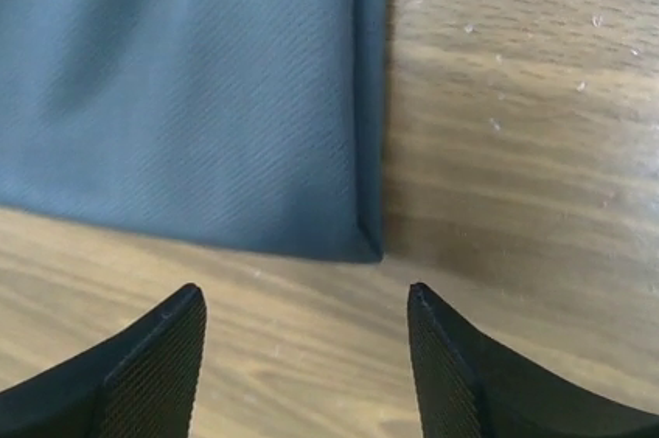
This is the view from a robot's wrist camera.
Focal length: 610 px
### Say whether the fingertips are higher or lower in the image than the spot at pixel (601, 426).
Higher.

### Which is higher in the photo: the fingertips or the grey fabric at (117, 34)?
The grey fabric at (117, 34).

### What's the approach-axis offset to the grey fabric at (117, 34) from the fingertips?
About 0.06 metres.

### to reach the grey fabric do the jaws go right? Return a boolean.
false

